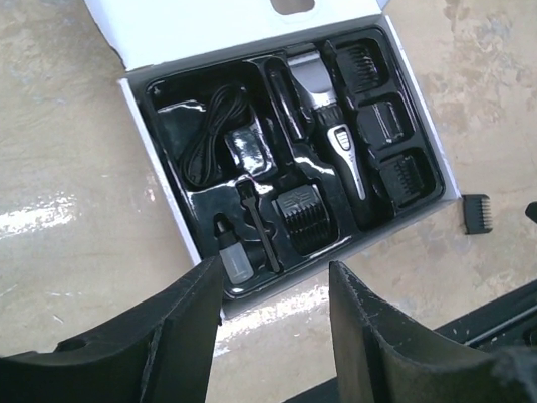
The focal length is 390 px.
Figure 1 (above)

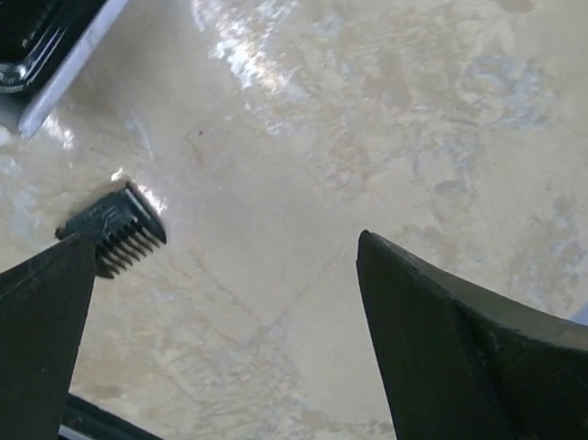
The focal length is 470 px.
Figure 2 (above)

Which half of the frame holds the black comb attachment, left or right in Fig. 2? Left
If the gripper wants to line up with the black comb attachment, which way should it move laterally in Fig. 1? Right
